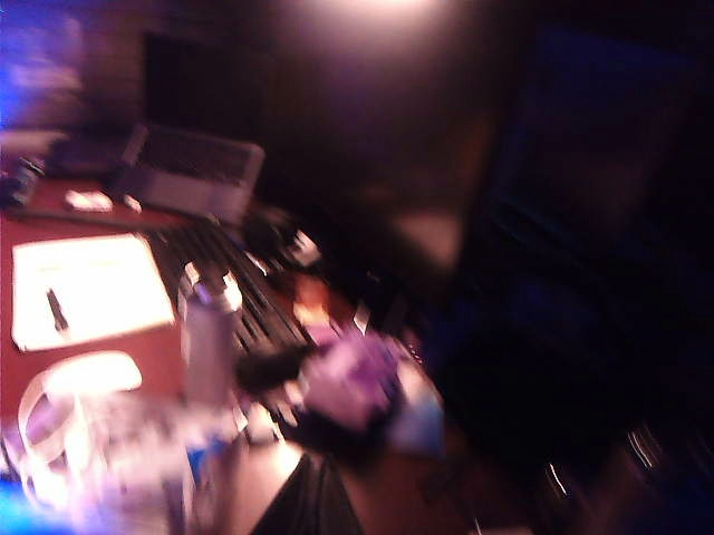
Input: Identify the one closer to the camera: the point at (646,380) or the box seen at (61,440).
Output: box seen at (61,440)
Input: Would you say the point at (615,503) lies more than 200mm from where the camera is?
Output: yes
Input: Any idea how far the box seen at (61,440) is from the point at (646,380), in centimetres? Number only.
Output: 84.2
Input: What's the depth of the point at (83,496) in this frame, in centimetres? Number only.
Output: 47.3
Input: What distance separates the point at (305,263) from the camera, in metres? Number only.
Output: 0.995
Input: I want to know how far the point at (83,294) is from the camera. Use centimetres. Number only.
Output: 85.6
